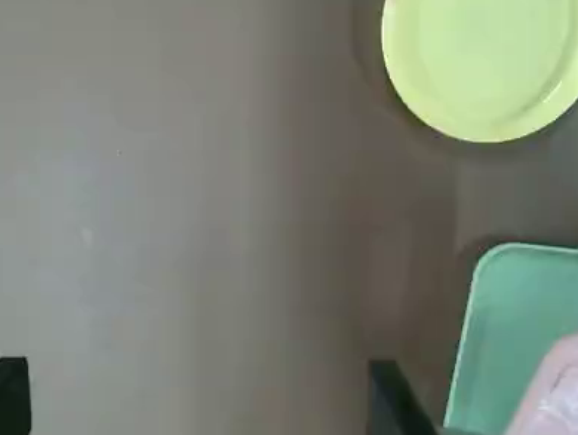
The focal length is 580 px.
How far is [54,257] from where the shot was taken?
49.6cm

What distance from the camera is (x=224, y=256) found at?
20.17 inches

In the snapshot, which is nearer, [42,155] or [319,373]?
[42,155]

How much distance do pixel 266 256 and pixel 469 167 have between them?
0.195m

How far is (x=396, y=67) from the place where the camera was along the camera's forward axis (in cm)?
48.3

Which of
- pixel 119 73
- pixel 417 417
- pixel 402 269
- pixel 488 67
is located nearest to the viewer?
pixel 417 417

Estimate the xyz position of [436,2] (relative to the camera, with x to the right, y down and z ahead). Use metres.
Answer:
(0.122, -0.179, 0.481)

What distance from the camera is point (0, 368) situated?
0.128 meters

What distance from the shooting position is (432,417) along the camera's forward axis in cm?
56.9

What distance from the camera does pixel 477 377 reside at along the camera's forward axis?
56.3 cm

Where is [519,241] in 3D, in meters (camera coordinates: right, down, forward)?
(0.205, 0.020, 0.539)

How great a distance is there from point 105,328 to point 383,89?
0.324m

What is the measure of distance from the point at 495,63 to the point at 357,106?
0.122m

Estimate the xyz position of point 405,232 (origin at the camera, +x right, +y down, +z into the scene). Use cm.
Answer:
(10.2, 1.2, 52.6)

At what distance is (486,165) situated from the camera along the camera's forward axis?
0.521 meters

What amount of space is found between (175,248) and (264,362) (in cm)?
13.5

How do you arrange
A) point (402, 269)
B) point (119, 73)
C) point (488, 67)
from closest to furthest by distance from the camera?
point (119, 73) < point (488, 67) < point (402, 269)

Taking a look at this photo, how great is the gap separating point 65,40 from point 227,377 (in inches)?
13.06

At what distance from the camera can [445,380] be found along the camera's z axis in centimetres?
56.1

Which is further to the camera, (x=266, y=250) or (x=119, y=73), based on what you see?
(x=266, y=250)

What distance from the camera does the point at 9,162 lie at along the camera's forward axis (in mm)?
473

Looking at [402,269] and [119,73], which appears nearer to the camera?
[119,73]

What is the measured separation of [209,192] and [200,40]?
12.9 cm
